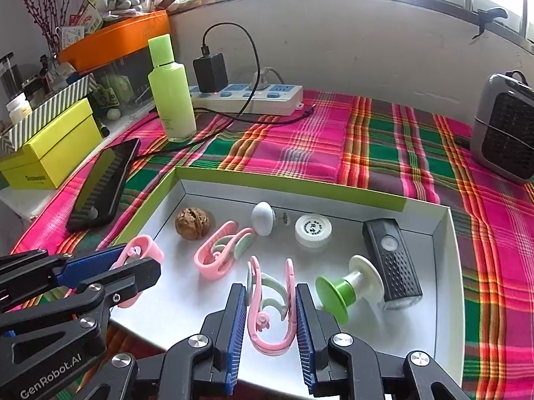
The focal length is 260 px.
Q: If the arm must approach the black remote from the side without crossing over the pink clip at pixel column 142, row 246 in the image, should it come from the right or left?
A: Right.
Q: Once the image is turned upside down by a half-turn rotation, is the pink clip on the left or right of the black remote?
A: Right.
